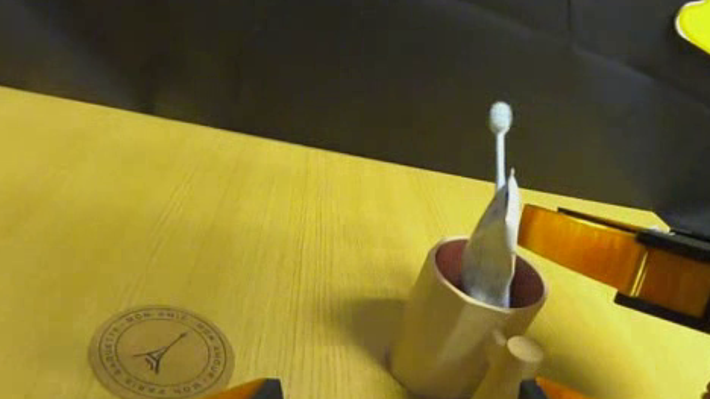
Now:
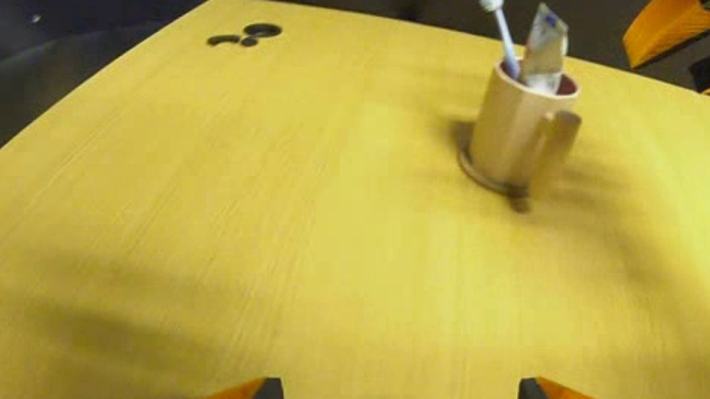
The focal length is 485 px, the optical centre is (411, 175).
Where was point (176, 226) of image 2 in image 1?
out of view
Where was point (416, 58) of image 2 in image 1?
[112, 165]
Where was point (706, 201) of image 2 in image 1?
hidden
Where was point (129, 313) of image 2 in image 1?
out of view
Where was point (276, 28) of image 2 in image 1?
out of view
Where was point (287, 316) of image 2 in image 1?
out of view
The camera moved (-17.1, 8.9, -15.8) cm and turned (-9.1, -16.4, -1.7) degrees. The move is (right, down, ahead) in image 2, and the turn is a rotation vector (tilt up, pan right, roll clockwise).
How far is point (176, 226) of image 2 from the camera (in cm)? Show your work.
In image 1: out of view, so can't triangulate
Depth by eye ≈ 32.8 cm
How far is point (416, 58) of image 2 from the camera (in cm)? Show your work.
In image 1: (112, 165)
Lens distortion: too large to triangulate
Depth by eye ≈ 63.0 cm
